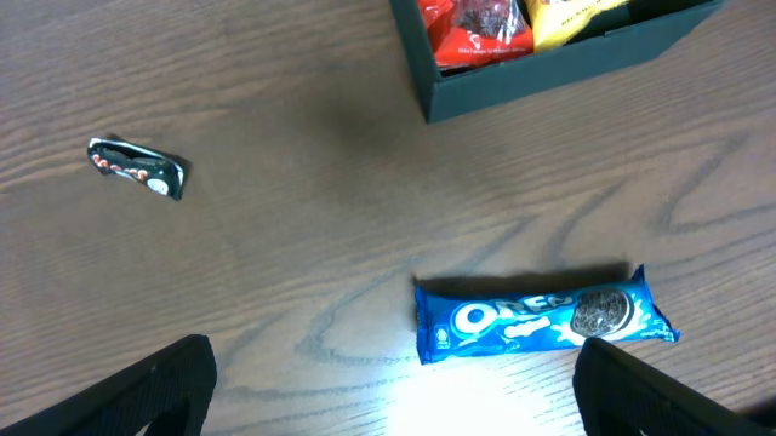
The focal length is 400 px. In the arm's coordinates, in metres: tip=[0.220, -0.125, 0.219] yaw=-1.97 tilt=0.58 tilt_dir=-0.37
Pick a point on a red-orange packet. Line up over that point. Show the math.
Red-orange packet: pixel (480, 35)
Spot straight below the gripper: (395, 293)
Error right in the image ≈ 0.060 m
Error up in the image ≈ 0.187 m
Image right, in the arm's axes = (cos(yaw), sin(yaw)) = (cos(-1.97), sin(-1.97)) = (-0.389, -0.921)
Image up, in the arm's axes = (-sin(yaw), cos(yaw)) = (0.921, -0.389)
Move = error right × image right + error up × image up = 0.060 × (-0.389, -0.921) + 0.187 × (0.921, -0.389) = (0.149, -0.128) m
Target = tip + move = (0.220, -0.125) + (0.149, -0.128) = (0.369, -0.253) m
Length of the move = √(0.149² + (-0.128)²) = 0.196 m
Already lined up (within 0.02 m)? 0.196 ≥ 0.02, so no
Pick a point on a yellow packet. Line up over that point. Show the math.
Yellow packet: pixel (555, 26)
Spot straight below the gripper: (395, 293)
Error right in the image ≈ 0.117 m
Error up in the image ≈ 0.199 m
Image right, in the arm's axes = (cos(yaw), sin(yaw)) = (cos(-1.97), sin(-1.97)) = (-0.389, -0.921)
Image up, in the arm's axes = (-sin(yaw), cos(yaw)) = (0.921, -0.389)
Move = error right × image right + error up × image up = 0.117 × (-0.389, -0.921) + 0.199 × (0.921, -0.389) = (0.138, -0.185) m
Target = tip + move = (0.220, -0.125) + (0.138, -0.185) = (0.358, -0.310) m
Length of the move = √(0.138² + (-0.185)²) = 0.231 m
Already lined up (within 0.02 m)? 0.231 ≥ 0.02, so no
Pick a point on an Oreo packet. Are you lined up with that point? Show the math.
Oreo packet: pixel (507, 325)
Spot straight below the gripper: (395, 293)
Error right in the image ≈ 0.079 m
Error up in the image ≈ -0.018 m
Image right, in the arm's axes = (cos(yaw), sin(yaw)) = (cos(-1.97), sin(-1.97)) = (-0.389, -0.921)
Image up, in the arm's axes = (-sin(yaw), cos(yaw)) = (0.921, -0.389)
Move = error right × image right + error up × image up = 0.079 × (-0.389, -0.921) + (-0.018) × (0.921, -0.389) = (-0.047, -0.066) m
Target = tip + move = (0.220, -0.125) + (-0.047, -0.066) = (0.173, -0.191) m
Length of the move = √((-0.047)² + (-0.066)²) = 0.081 m
Lined up (within 0.02 m)? 0.081 ≥ 0.02, so no
